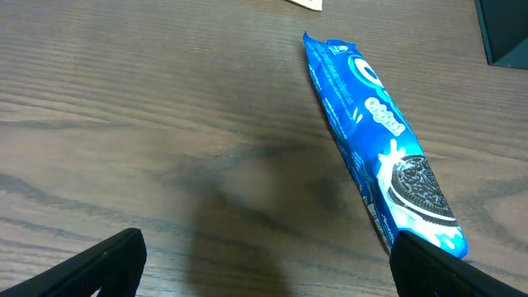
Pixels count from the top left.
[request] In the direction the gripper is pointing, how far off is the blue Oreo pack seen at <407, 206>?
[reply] 5.4cm or so.
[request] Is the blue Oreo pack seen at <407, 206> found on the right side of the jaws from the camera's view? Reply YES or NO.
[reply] YES
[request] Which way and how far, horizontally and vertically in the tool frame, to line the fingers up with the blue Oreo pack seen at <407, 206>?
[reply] It's 8.3cm to the right and 2.6cm down in the gripper's frame.
